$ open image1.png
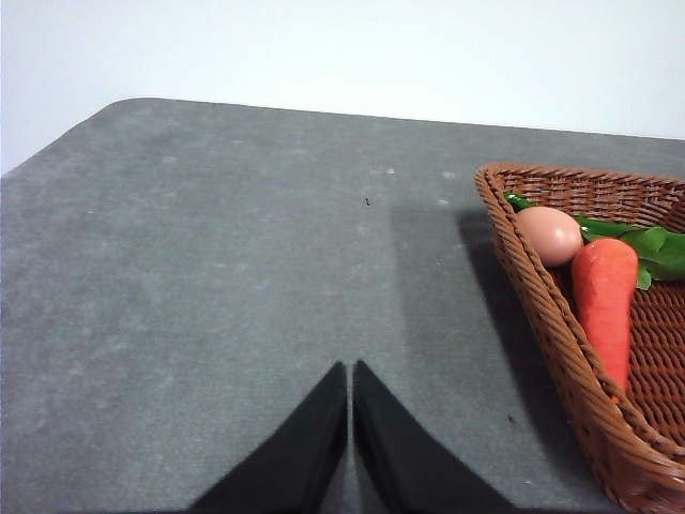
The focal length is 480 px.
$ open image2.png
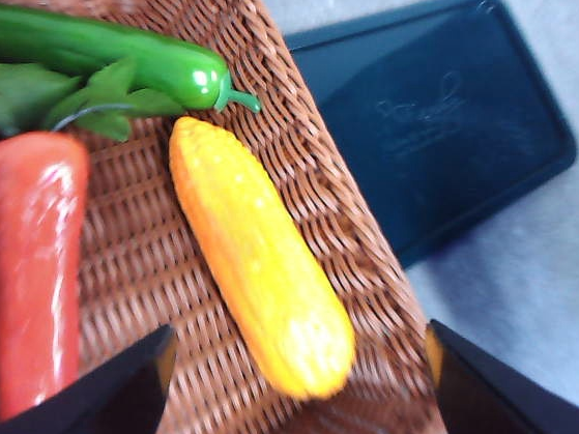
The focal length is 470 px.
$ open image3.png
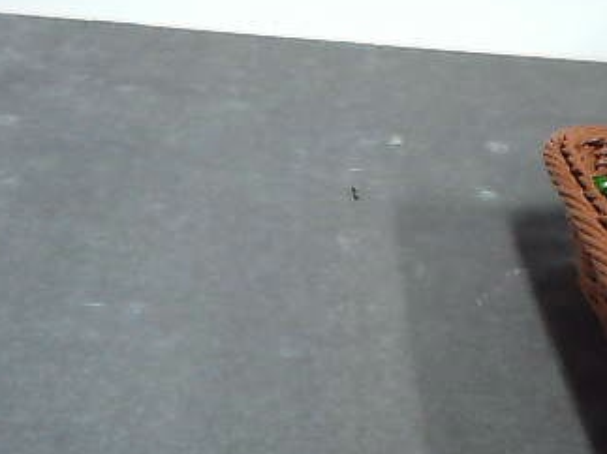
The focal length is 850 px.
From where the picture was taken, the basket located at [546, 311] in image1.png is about 25 centimeters away.
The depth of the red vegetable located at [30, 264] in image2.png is 18 centimeters.
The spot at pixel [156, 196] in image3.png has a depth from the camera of 46 centimeters.
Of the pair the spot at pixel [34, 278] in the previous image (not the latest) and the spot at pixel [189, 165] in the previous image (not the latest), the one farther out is the spot at pixel [189, 165] in the previous image (not the latest).
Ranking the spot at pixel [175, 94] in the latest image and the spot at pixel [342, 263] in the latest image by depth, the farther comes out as the spot at pixel [175, 94] in the latest image.
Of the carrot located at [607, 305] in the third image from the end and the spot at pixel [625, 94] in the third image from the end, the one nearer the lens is the carrot located at [607, 305] in the third image from the end.
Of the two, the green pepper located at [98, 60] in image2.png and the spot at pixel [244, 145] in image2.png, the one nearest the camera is the green pepper located at [98, 60] in image2.png.
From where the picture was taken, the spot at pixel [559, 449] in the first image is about 25 centimeters away.
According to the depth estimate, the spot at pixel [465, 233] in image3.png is 44 centimeters from the camera.
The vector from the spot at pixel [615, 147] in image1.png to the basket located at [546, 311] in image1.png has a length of 53 centimeters.
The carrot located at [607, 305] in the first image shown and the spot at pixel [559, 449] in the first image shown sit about 9 centimeters from each other.
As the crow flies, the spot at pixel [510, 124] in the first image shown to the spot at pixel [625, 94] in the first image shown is 16 centimeters.
